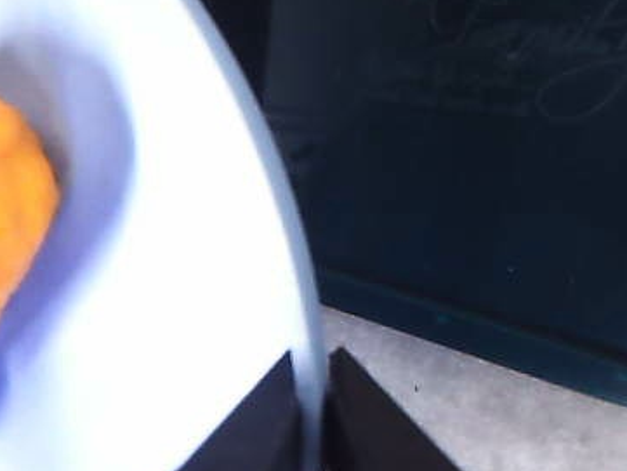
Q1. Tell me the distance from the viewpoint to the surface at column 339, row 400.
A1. 0.103 m

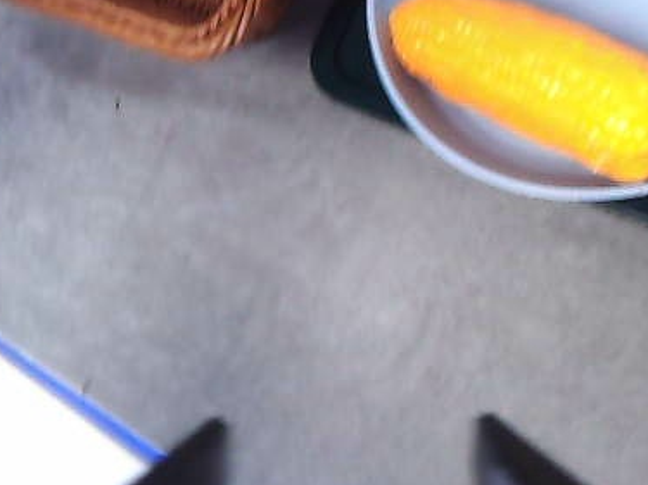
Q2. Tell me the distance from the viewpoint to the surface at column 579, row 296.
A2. 0.308 m

